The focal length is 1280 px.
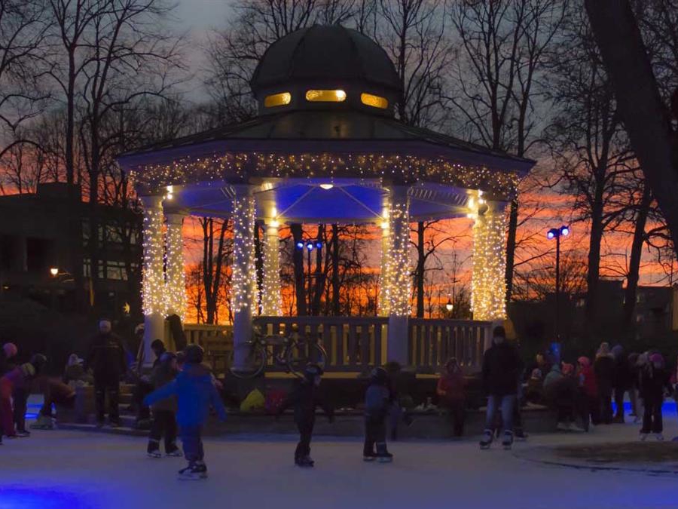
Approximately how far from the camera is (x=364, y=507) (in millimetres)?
11484

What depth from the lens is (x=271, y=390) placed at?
2140 cm

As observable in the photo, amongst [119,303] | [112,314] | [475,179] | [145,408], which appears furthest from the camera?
[119,303]

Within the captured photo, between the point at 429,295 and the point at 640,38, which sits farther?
the point at 429,295

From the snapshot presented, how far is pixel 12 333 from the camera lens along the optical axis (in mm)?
39387

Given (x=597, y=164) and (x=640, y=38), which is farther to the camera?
(x=597, y=164)

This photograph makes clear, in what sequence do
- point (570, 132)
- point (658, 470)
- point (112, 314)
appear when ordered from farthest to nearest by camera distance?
point (112, 314)
point (570, 132)
point (658, 470)

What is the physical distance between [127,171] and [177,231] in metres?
2.08

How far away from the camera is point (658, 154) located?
15922 mm

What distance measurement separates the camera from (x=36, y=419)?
22622mm

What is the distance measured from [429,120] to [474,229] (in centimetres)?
2052

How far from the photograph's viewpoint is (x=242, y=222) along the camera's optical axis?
22377mm

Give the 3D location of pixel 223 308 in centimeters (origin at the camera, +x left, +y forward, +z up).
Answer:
(566, 6268, -266)

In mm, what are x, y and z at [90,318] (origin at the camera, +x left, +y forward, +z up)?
(8681, 44597, -2240)

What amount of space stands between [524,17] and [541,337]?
1156 cm

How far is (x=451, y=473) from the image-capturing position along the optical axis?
14248mm

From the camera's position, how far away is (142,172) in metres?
24.0

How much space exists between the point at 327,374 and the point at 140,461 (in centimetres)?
712

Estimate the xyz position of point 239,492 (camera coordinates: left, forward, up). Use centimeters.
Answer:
(96, 1241, -231)

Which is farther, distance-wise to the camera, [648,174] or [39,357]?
[39,357]

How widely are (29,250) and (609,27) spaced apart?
66954mm

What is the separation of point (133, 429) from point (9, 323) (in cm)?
2019

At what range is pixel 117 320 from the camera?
154 feet
